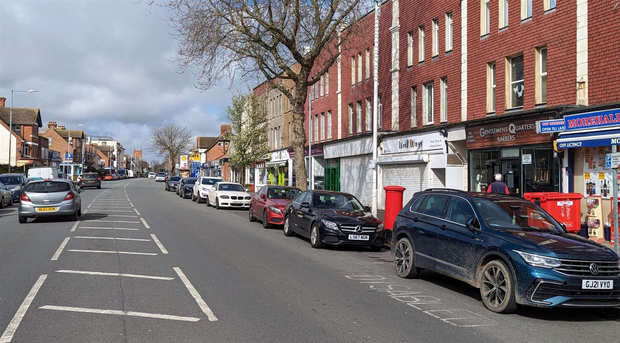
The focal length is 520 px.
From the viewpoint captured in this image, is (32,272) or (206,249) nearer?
(32,272)

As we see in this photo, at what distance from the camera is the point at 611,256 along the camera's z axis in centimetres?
645

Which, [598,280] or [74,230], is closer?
[598,280]

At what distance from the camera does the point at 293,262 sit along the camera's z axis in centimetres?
1035

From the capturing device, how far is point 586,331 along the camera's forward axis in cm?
600

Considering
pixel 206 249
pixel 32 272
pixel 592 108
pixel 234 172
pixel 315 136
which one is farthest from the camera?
pixel 234 172

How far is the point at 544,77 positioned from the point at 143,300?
1422cm

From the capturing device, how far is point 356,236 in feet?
40.3

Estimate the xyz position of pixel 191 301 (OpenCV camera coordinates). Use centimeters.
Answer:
(-154, 169, 675)

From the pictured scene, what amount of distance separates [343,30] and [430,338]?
55.9 feet

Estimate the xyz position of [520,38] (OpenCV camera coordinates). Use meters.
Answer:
(6.87, -4.35, 16.97)

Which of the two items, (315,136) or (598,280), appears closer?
(598,280)

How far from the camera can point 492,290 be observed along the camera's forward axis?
22.3ft

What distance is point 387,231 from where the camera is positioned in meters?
13.8

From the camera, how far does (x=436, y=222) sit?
27.0 feet

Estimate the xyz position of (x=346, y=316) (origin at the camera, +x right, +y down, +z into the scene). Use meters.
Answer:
(0.45, 1.76, 6.29)

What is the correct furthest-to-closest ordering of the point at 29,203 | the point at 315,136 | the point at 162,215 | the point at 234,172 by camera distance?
the point at 234,172
the point at 315,136
the point at 162,215
the point at 29,203

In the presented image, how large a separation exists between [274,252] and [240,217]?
10.4 metres

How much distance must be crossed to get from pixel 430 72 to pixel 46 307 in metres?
18.5

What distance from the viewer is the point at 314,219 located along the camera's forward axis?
1291 cm

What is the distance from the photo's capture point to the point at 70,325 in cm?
560

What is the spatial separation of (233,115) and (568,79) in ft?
96.3

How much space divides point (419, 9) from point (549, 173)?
10.5 m
